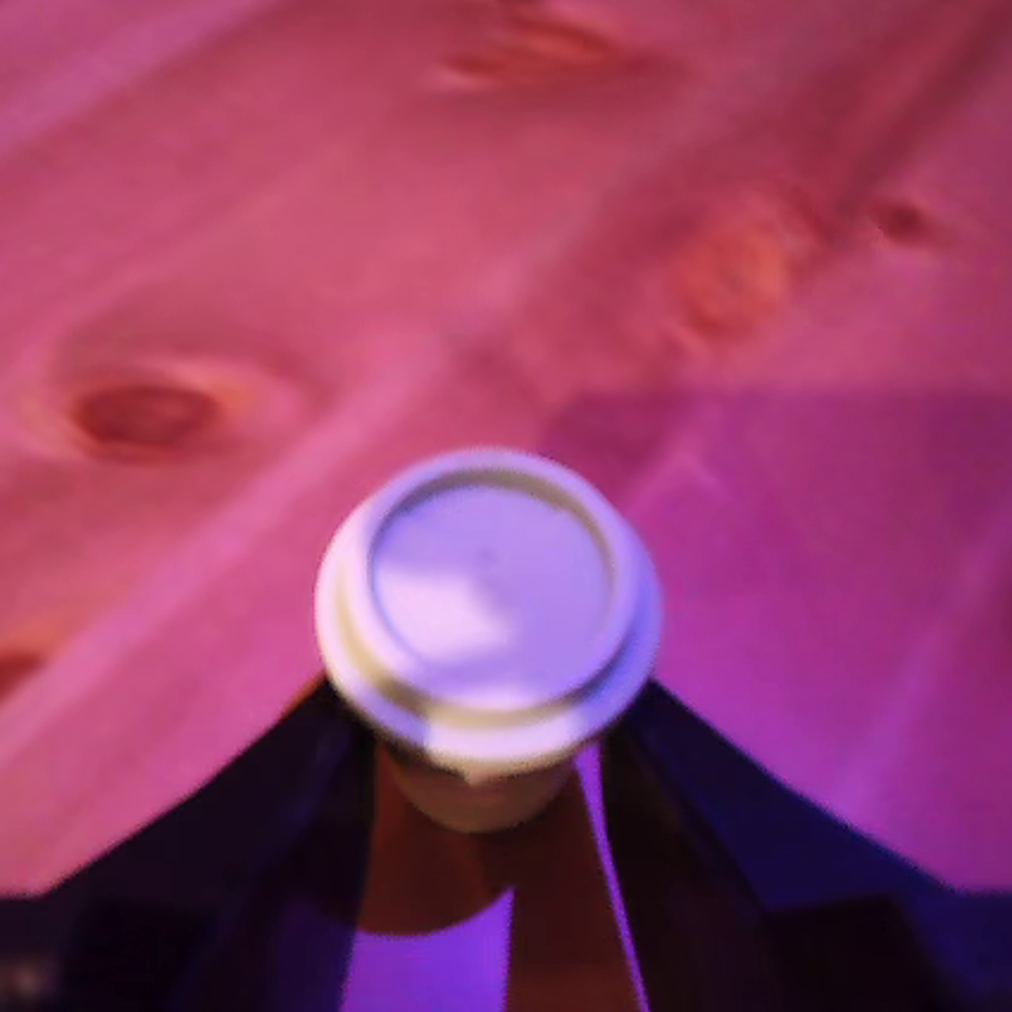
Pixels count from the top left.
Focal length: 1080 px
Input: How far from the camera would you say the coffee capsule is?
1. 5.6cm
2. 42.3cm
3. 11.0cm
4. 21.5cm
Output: 3
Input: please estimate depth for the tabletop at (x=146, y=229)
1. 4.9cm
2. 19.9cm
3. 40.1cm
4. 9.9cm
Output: 2
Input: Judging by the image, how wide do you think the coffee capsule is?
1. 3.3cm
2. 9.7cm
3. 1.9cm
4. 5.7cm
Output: 1
